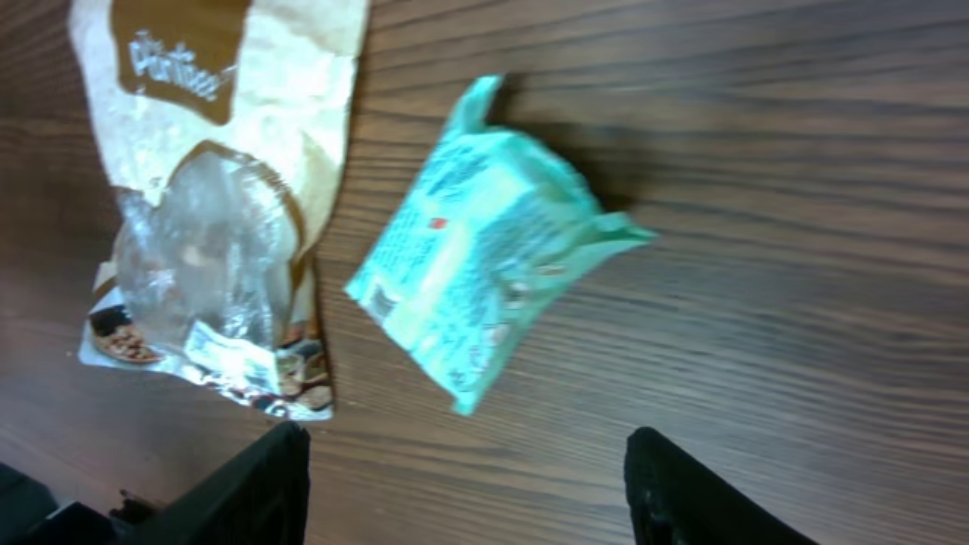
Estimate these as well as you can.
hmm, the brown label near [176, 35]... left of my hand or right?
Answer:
left
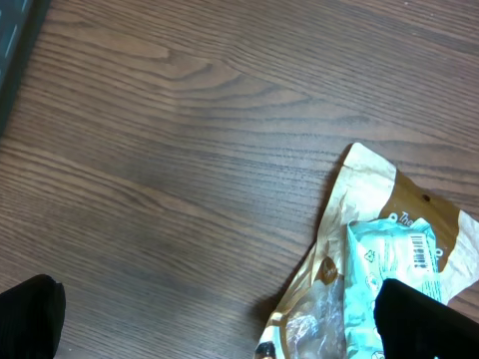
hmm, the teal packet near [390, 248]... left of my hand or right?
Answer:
right
